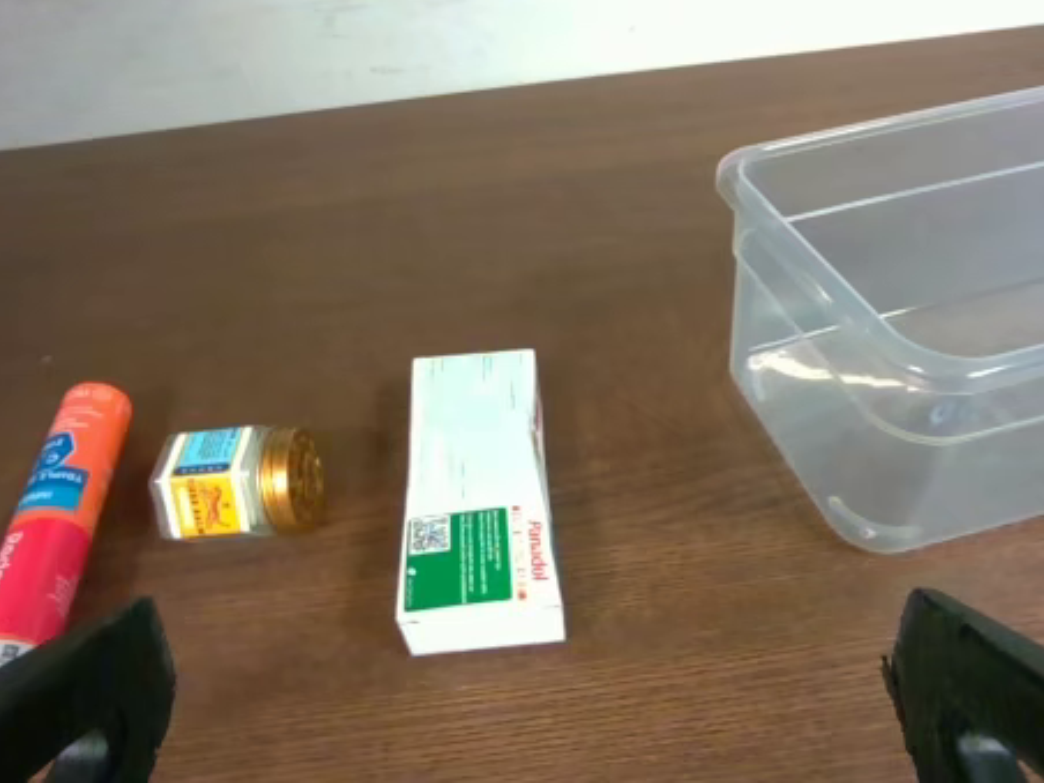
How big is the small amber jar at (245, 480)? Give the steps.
Actual span ~ 5.9 cm
Edges: (151, 486), (321, 476)
Apparent span = sqrt((321 - 151)**2 + (486 - 476)**2) = 170 px
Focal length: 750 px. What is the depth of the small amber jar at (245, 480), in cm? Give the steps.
Distance from the camera = focal length * actual span / apparent span = 750 * 5.9 / 170 = 26.0 cm
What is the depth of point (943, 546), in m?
0.263
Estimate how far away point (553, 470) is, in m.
0.303
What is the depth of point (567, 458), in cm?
30.7
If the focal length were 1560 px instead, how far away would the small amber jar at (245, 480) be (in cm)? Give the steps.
Distance from the camera = focal length * actual span / apparent span = 1560 * 5.9 / 170 = 54.1 cm
